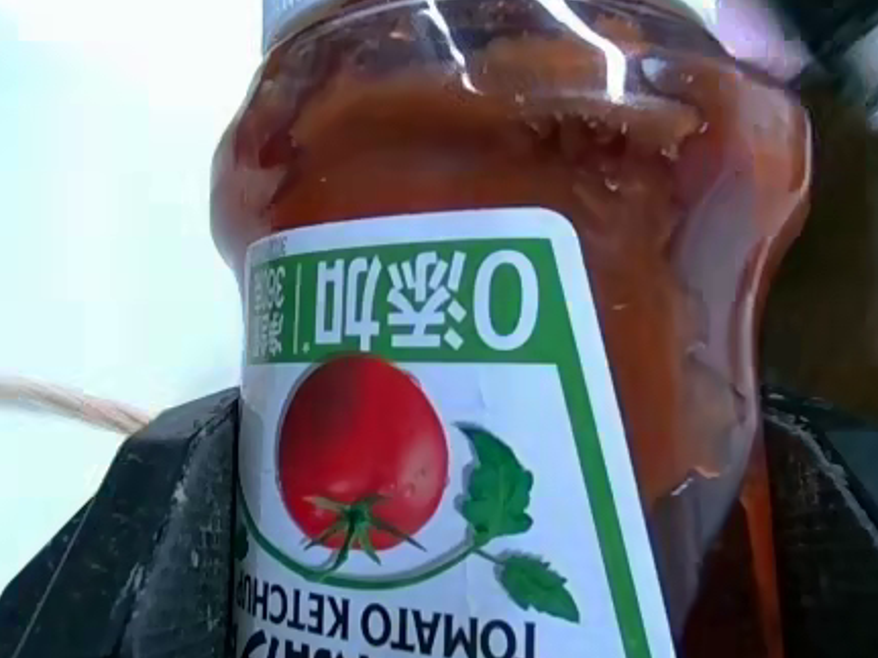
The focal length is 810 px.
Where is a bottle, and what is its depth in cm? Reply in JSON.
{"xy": [506, 196], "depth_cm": 6.6}
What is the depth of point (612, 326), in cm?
6.5
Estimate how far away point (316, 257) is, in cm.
7.2
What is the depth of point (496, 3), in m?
0.07
